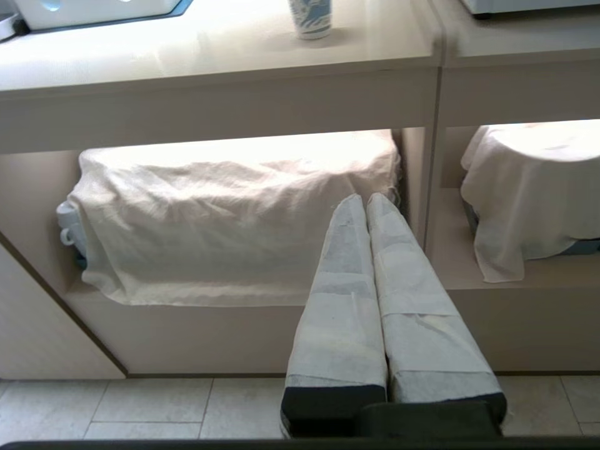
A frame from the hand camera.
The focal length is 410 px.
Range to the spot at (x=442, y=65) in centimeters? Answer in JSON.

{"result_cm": 51.4}

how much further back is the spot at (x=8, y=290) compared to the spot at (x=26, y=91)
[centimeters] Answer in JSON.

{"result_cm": 34.7}

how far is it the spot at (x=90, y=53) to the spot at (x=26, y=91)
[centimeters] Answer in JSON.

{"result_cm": 13.4}

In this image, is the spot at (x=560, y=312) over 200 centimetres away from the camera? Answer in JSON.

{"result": false}

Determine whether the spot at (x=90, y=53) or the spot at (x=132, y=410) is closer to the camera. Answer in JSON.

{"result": "spot at (x=90, y=53)"}

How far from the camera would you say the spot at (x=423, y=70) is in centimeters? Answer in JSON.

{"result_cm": 52.6}

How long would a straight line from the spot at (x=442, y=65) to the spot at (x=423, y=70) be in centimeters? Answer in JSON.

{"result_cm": 2.5}

